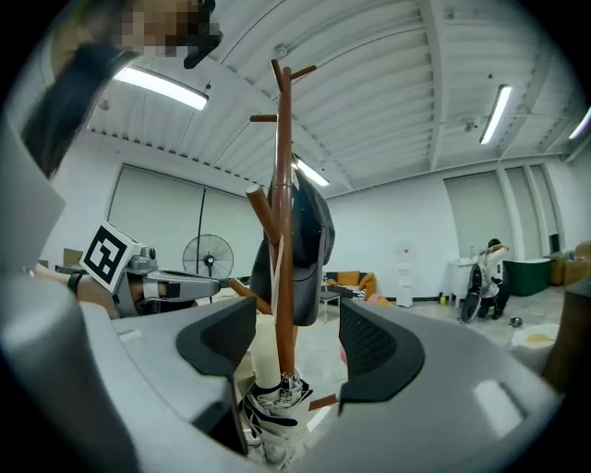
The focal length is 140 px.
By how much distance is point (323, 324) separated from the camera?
6.199ft

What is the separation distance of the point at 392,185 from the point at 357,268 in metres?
2.07

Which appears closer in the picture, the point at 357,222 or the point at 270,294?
the point at 270,294

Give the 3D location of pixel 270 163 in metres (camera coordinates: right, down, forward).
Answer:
(-0.512, -1.323, 2.512)

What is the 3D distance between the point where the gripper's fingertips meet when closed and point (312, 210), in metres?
0.15

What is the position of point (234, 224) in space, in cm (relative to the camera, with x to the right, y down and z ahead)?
(-142.3, -17.0, 301.2)

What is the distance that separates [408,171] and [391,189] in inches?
22.41

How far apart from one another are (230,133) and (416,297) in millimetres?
4324

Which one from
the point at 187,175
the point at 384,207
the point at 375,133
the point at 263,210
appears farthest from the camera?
the point at 384,207

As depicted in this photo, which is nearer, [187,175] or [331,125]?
[331,125]

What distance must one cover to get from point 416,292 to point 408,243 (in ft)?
3.26

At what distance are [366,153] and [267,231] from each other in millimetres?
2795

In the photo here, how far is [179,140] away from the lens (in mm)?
1627

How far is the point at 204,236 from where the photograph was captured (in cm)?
189.0

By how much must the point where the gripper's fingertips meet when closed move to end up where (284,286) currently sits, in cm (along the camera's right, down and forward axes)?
(-1.0, 2.5, 8.1)

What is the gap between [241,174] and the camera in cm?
282.1

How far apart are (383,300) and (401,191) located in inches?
118.90

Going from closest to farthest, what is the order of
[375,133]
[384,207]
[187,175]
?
1. [375,133]
2. [187,175]
3. [384,207]

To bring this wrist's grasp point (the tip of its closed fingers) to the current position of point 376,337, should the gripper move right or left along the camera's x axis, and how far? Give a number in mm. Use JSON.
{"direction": "right", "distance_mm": 44}

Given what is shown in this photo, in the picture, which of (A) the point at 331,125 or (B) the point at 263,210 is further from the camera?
(A) the point at 331,125

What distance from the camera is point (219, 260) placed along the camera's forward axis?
2.03 meters

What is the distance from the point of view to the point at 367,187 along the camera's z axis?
310.8cm

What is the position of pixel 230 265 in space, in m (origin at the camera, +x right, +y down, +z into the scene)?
(-1.103, 0.569, 2.161)

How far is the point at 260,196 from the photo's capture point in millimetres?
132

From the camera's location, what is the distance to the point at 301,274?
242 mm

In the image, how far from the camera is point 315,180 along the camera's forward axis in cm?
252.8

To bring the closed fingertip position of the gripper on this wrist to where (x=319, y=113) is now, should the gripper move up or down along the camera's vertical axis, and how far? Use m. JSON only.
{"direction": "up", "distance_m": 1.573}
